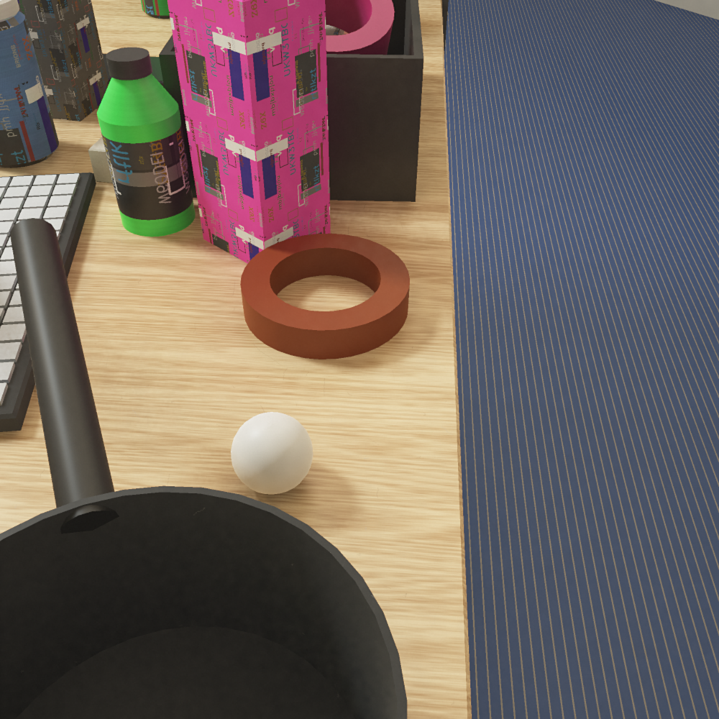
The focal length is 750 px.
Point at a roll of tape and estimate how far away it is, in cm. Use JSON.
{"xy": [325, 326], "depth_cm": 47.4}
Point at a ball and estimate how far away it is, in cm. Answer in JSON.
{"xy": [272, 453], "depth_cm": 37.6}
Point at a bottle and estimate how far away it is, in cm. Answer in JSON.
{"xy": [144, 147], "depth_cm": 55.2}
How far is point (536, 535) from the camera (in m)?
1.361
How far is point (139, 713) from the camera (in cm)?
31.1
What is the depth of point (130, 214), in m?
0.590
